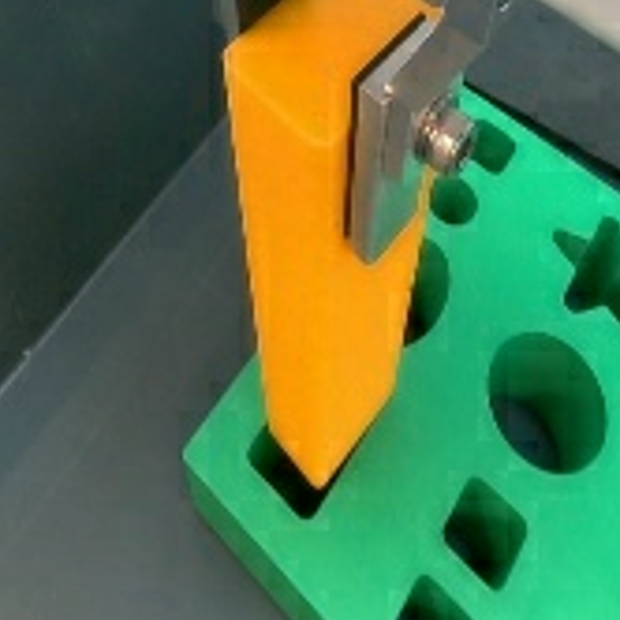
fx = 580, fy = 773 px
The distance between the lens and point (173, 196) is fourteen inches.
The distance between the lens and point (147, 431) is twelve inches.
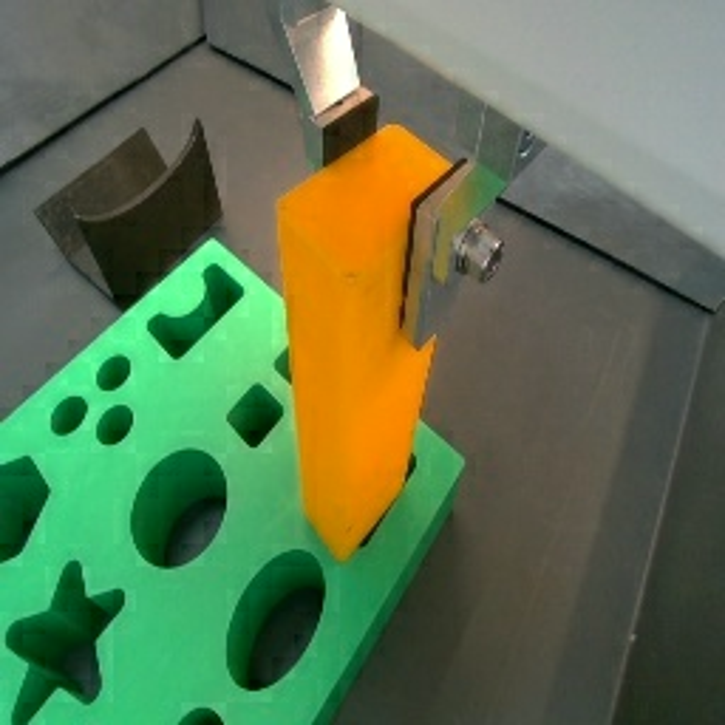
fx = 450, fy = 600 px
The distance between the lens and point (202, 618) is eight inches.
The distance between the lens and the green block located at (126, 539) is nine inches.
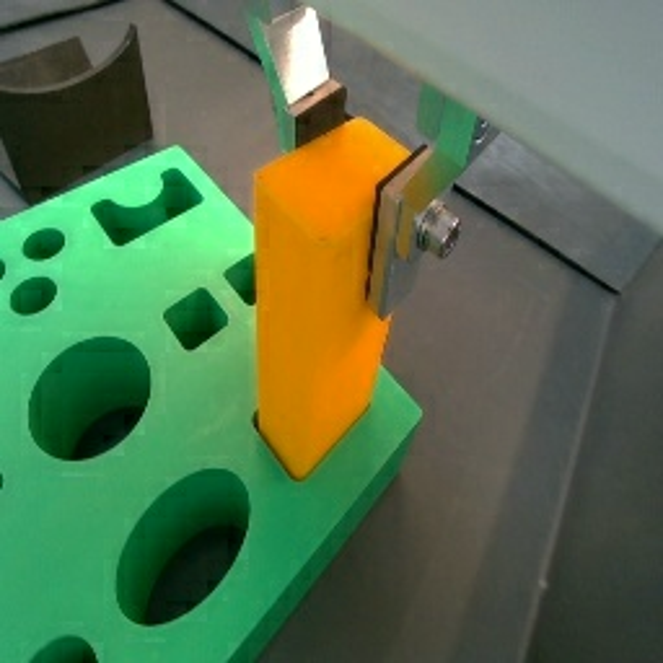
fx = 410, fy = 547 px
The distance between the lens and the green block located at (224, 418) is eight inches.
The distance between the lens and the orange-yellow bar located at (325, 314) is five inches.
